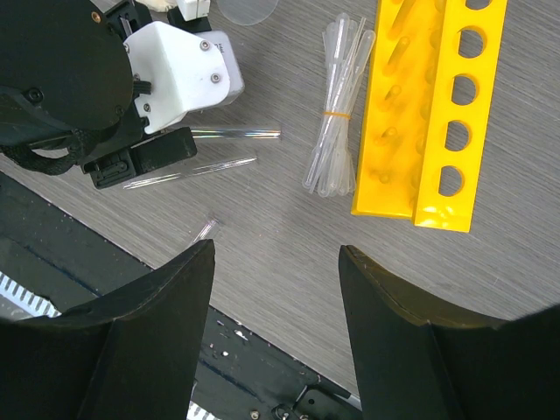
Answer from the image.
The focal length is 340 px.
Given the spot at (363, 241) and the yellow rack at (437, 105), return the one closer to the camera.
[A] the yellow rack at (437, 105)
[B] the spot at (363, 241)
[A]
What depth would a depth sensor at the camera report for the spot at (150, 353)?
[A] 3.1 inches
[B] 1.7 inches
[A]
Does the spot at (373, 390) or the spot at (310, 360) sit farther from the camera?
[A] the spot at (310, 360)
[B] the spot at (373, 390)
[A]
